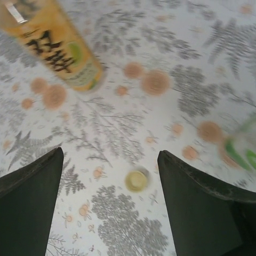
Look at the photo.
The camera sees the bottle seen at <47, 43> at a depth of 215 millimeters.
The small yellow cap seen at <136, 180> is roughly 32 millimeters across.
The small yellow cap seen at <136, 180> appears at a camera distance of 300 millimeters.
